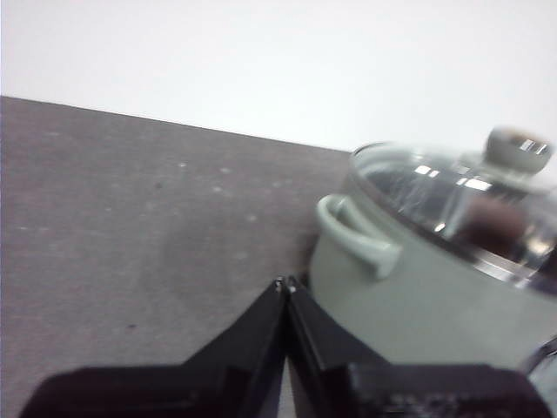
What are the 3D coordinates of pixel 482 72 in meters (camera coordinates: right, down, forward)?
(0.413, -0.287, 0.832)

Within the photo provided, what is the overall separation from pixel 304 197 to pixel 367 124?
0.339 metres

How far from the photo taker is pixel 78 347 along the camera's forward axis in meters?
0.276

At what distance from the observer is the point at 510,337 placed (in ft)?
0.752

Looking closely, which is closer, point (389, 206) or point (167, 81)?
point (389, 206)

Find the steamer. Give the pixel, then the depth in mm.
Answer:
(409, 279), 252 mm

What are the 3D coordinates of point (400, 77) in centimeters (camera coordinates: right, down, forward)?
(23.5, -26.9, 80.5)

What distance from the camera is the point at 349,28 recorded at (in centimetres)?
73.8

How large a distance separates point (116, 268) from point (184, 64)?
479 mm

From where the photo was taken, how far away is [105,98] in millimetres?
716

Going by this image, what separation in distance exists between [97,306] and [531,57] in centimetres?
93.3

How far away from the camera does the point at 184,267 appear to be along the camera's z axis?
379mm

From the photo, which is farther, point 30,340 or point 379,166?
point 379,166

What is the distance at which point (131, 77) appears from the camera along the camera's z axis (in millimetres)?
707

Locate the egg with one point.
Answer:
[495, 220]

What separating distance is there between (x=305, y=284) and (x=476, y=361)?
18.8 centimetres

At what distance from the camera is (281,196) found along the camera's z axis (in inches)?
22.67

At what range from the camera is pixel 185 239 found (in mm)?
423

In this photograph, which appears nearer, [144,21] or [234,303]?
[234,303]
